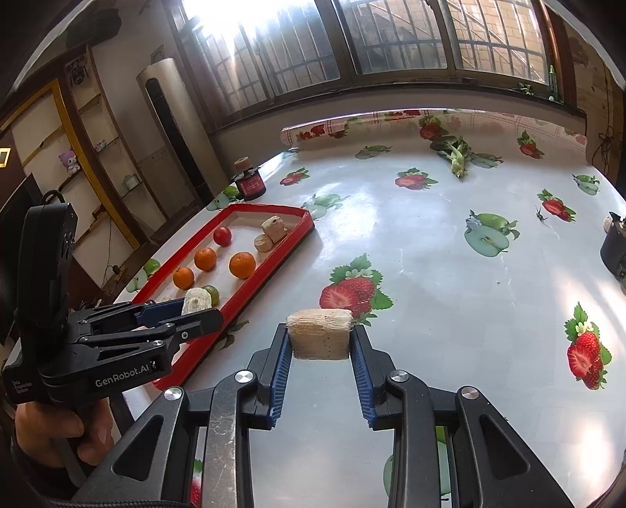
In this image, the depth of the tray at x=250, y=291 is roughly 26.6 cm.
From the lens, the spot at x=267, y=77 is about 133.7 cm away.
Comparing the spot at x=180, y=223 and the spot at x=350, y=291, the more distant object is the spot at x=180, y=223.
The spot at x=491, y=341 and the tray at x=250, y=291 are 25.1 cm apart.
Comparing how far the spot at x=340, y=272 and the spot at x=522, y=330 are from the camera, the nearer is the spot at x=522, y=330.
